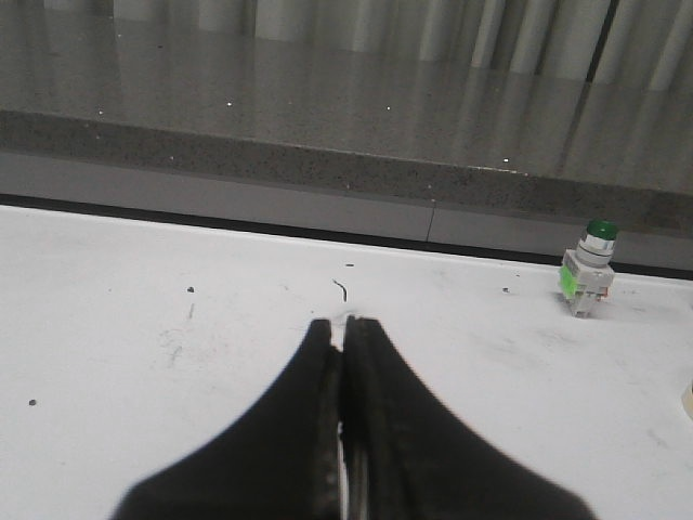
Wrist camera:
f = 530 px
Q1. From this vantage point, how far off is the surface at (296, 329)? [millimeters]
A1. 408 mm

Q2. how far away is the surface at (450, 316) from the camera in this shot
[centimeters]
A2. 44.8 cm

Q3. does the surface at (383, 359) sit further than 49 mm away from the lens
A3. Yes

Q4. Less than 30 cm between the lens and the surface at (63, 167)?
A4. No

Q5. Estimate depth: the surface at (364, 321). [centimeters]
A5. 11.7 cm

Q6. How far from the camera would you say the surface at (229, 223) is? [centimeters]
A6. 54.6 cm

